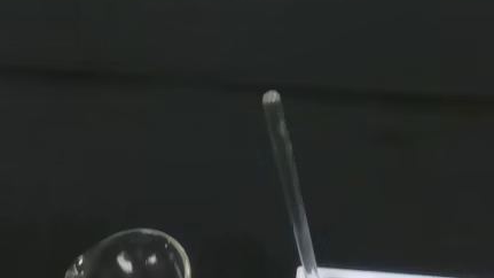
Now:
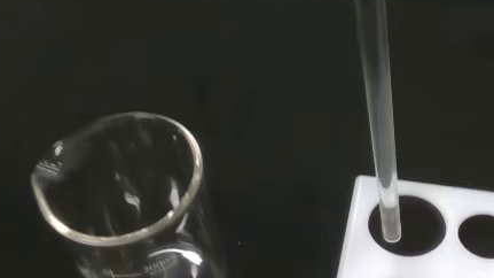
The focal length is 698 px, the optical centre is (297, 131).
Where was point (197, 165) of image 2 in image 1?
[187, 270]
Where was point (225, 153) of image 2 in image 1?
[189, 237]
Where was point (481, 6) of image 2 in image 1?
[377, 103]
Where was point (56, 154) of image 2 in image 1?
[79, 264]
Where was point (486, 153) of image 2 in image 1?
[386, 225]
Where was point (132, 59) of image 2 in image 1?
[105, 159]
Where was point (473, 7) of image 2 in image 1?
[371, 104]
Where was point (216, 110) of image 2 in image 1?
[178, 201]
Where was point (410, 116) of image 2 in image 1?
[329, 198]
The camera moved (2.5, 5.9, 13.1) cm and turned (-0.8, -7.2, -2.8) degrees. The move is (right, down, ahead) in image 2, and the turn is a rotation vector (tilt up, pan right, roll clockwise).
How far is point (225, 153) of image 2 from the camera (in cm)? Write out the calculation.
Match in image 1: (189, 237)
Lens distortion: small
Without the rotation = (189, 237) rotated by (0.8, 7.2, 2.8) degrees = (273, 223)
Shift in y = 223 - 153 = 70 px
Pixels from centre = 223 - 131 = 92 px
Depth = (focal length · move down - pixels from centre · move ahead) / shift = (698 · 5.9 - 92 · 13.1) / 70 = (4118.2 - 1205.2) / 70 = 2913 / 70 = 41.6 cm
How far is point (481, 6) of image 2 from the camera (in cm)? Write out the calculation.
Match in image 1: (377, 103)
Lens distortion: small
Without the rotation = (377, 103) rotated by (0.8, 7.2, 2.8) degrees = (469, 99)
Shift in y = 99 - 6 = 93 px
Pixels from centre = 99 - 131 = -32 px
Depth = (focal length · move down - pixels from centre · move ahead) / shift = (698 · 5.9 - (-32) · 13.1) / 93 = (4118.2 - (-419.2)) / 93 = 4537.4 / 93 = 48.8 cm
